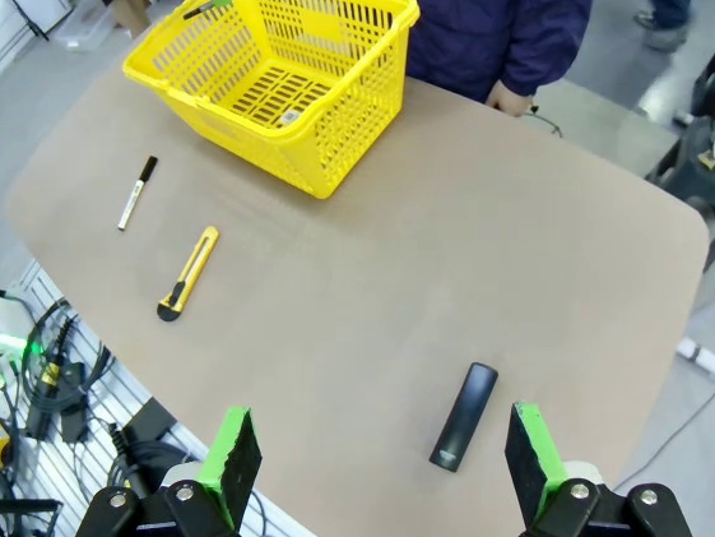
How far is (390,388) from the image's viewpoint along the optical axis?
50.7cm

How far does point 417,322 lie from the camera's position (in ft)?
1.741

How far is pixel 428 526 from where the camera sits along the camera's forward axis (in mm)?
438

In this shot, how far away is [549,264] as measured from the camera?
1.724 ft

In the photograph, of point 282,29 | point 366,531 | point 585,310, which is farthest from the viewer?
point 282,29

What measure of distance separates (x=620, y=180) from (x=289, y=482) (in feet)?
1.856

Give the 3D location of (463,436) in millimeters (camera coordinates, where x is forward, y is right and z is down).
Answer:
(432, 104, 167)

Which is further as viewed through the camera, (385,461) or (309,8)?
(309,8)

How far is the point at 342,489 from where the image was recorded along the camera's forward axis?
472mm

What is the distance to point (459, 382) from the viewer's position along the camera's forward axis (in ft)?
1.623

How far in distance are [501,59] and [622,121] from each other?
1277 mm

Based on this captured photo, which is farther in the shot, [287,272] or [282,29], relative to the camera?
[282,29]

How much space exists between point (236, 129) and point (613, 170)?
1.609 ft

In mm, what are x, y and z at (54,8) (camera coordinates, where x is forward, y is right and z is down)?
(2697, -2438, -2063)

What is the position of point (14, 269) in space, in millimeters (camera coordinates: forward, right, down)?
(1878, -1723, 1)

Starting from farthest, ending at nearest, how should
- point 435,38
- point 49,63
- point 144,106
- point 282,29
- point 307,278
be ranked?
point 49,63 > point 144,106 > point 435,38 > point 282,29 > point 307,278

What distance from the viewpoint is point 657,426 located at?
3.950 feet

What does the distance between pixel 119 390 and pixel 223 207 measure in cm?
38.9

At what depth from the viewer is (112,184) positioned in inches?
28.49

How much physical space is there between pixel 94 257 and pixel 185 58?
13.52 inches

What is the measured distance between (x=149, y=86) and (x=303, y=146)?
0.237 m

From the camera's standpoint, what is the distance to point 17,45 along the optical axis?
2.789 metres

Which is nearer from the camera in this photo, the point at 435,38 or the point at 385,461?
the point at 385,461
